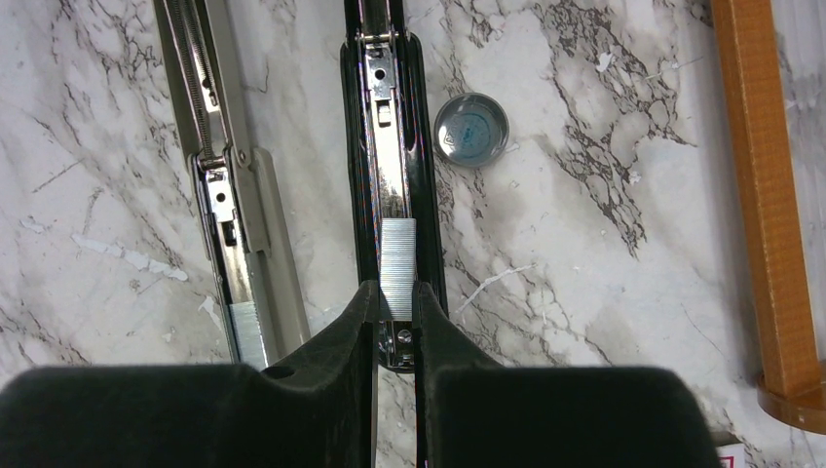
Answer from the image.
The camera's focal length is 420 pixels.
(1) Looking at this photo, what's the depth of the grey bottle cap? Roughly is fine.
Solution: 18 cm
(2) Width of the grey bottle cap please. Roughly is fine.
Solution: 3 cm
